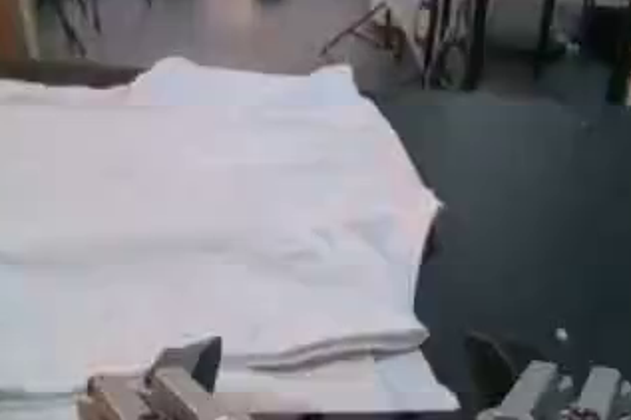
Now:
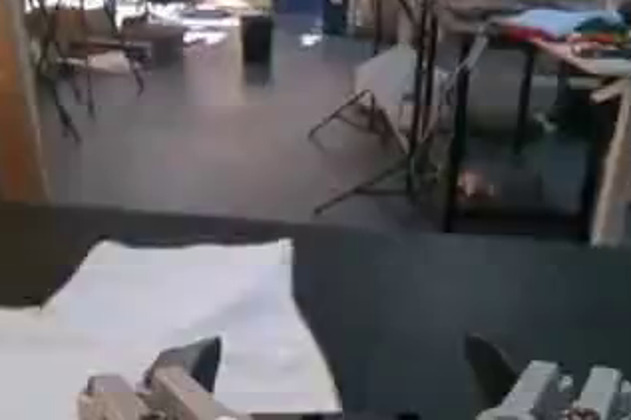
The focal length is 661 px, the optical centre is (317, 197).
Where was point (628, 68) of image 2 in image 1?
out of view
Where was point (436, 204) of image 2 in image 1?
hidden
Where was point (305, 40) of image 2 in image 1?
out of view
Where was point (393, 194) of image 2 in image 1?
hidden
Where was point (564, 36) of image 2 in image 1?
out of view
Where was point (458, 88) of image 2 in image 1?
out of view
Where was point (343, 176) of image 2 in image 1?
hidden
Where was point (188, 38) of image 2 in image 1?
out of view
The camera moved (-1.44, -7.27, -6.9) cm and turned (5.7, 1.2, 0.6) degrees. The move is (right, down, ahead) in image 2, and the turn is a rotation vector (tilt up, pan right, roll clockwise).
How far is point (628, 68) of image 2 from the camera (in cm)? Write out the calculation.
Match in image 1: out of view, so can't triangulate
Depth by eye ≈ 149.0 cm
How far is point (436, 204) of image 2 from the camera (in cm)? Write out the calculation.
Match in image 1: hidden, so can't triangulate
Depth by eye ≈ 268.4 cm
